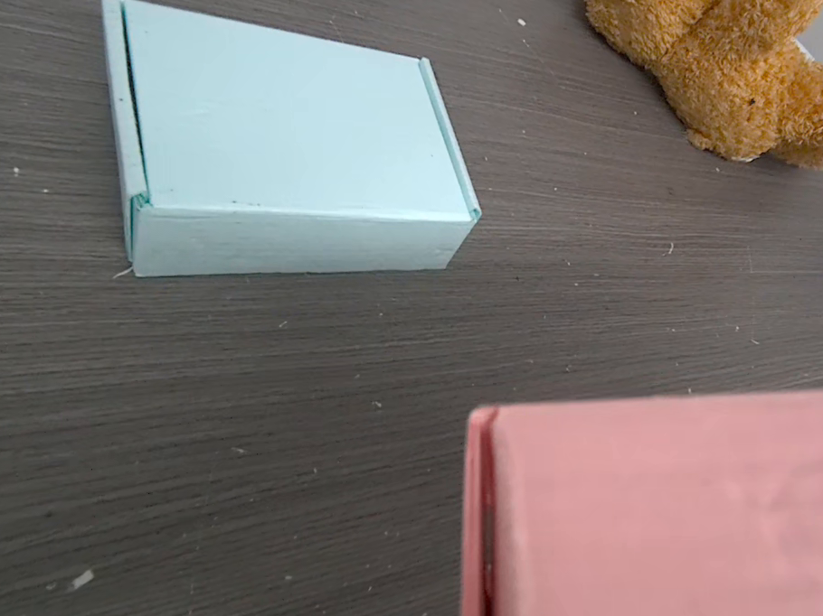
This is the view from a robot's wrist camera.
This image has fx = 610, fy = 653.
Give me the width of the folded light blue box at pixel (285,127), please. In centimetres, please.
My estimate is 11.1 cm.

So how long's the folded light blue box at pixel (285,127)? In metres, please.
I'd guess 0.156 m.

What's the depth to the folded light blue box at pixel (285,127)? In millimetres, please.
Depth: 267 mm.

